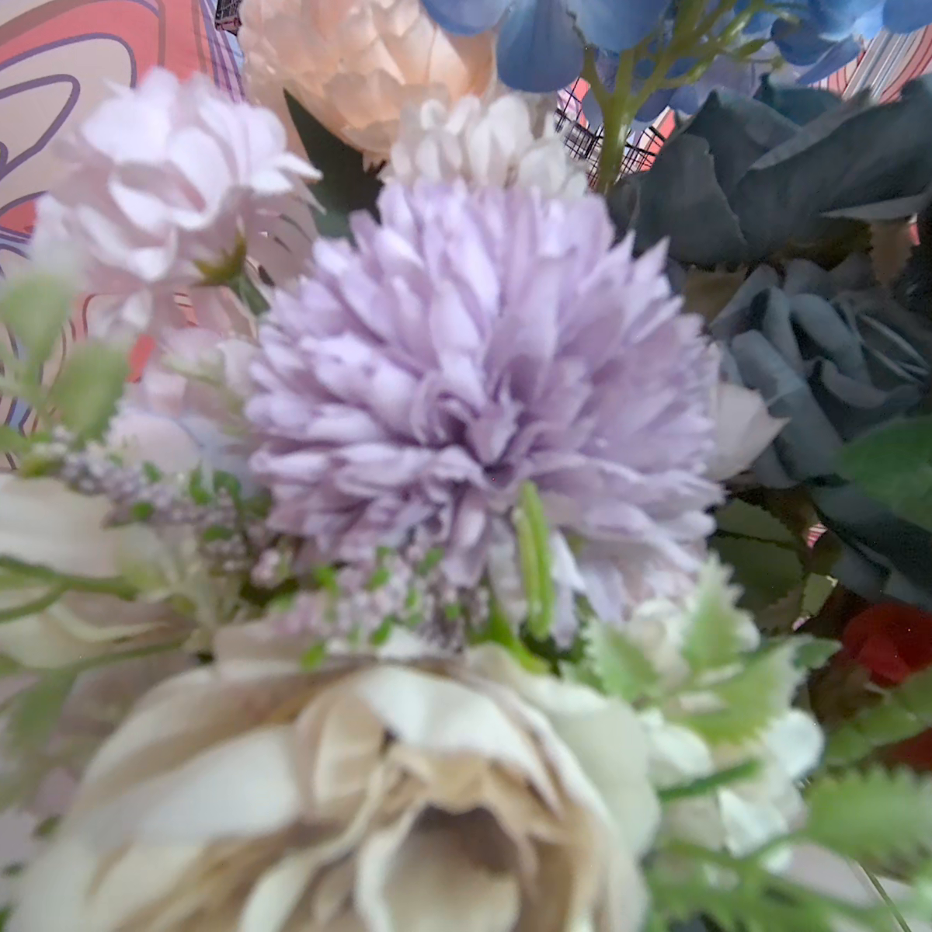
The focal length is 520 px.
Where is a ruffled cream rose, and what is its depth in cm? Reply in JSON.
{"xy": [358, 56], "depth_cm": 12.0}
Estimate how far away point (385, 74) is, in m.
0.120
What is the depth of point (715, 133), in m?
0.144
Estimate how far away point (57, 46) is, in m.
0.380
